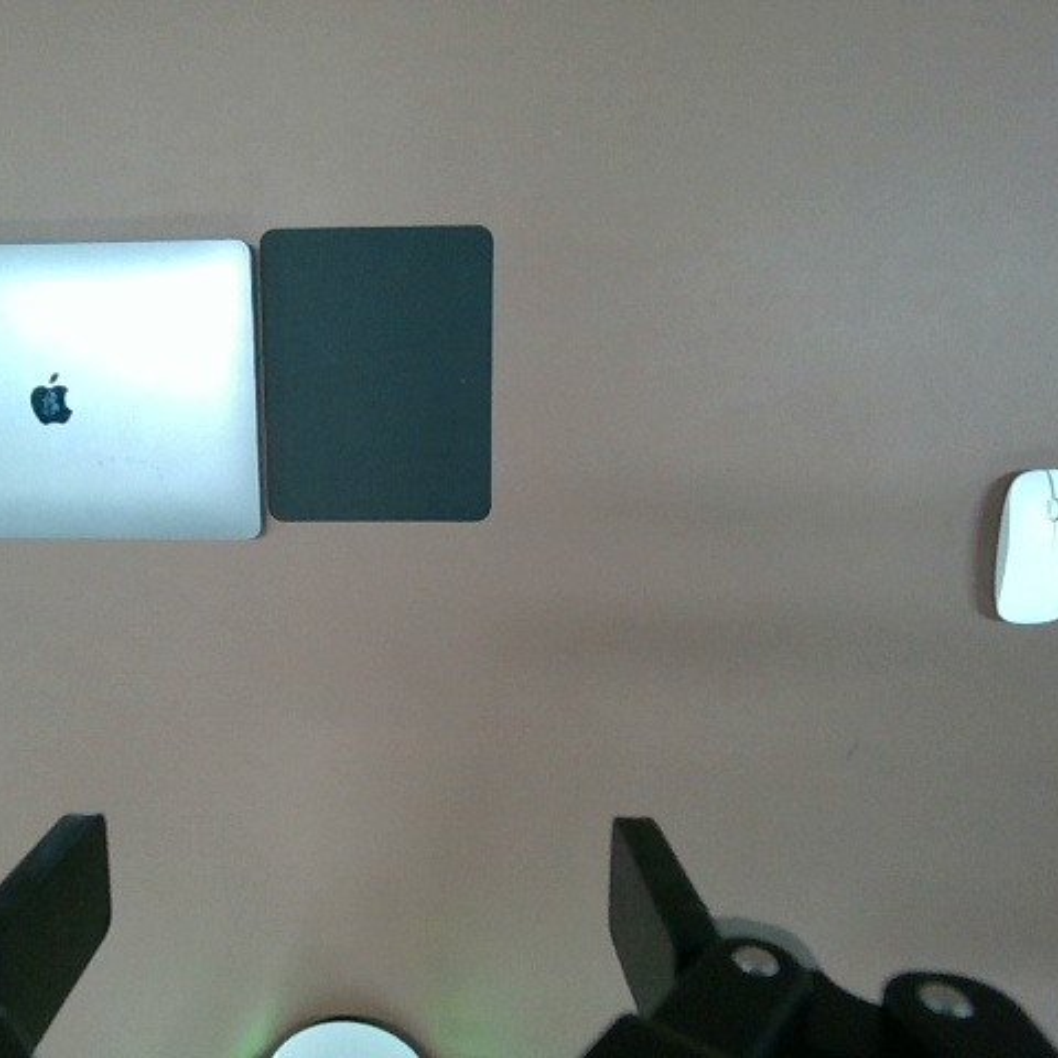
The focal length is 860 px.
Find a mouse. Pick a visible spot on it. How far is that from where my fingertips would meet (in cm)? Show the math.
Where the fingertips would meet: at (358, 861), depth ≈ 16.4 cm
Mouse: at (1043, 545), depth ≈ 59.7 cm
Ahead = object depth - fingertip depth = 59.7 - 16.4 = 43.3 cm
Right of the fingertips ≈ 45.5 cm
Down from the fingertips ≈ -5.7 cm
Total distance = sqrt(ahead^2 + right^2 + down^2) = sqrt(43.3^2 + 45.5^2 + (-5.7)^2) = 63.1 cm
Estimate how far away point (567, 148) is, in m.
0.582
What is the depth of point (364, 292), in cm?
60.3
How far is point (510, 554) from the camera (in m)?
0.635
